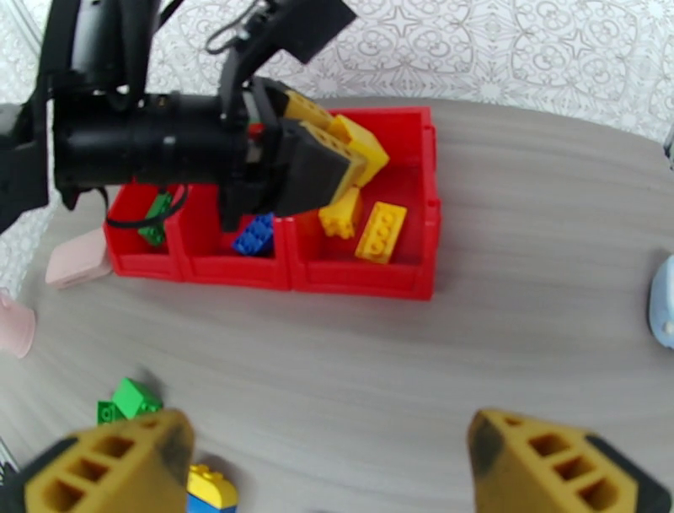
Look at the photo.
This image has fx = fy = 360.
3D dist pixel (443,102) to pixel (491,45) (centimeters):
11.2
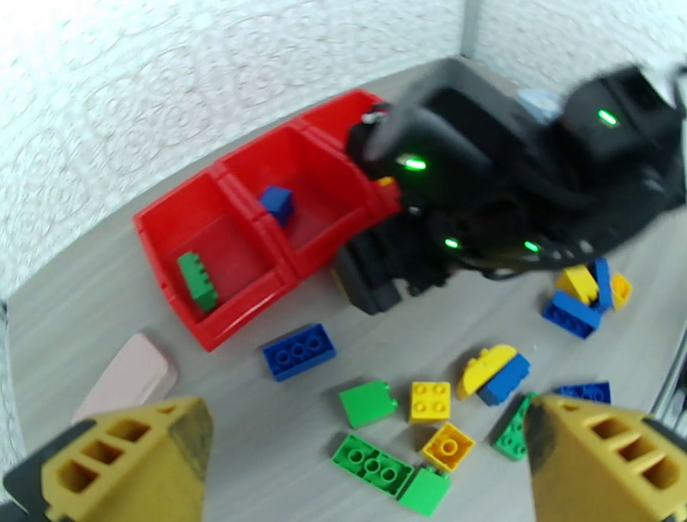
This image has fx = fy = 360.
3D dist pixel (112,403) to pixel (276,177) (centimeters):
35.9
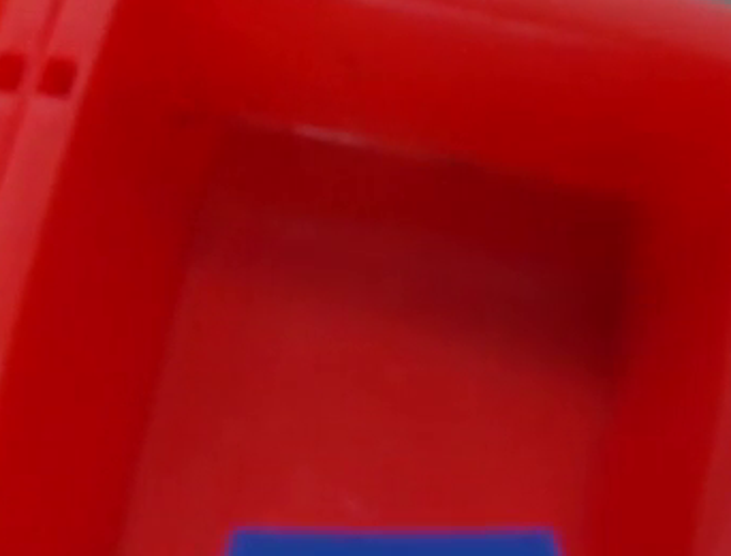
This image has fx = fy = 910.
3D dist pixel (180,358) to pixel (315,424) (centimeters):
3.4
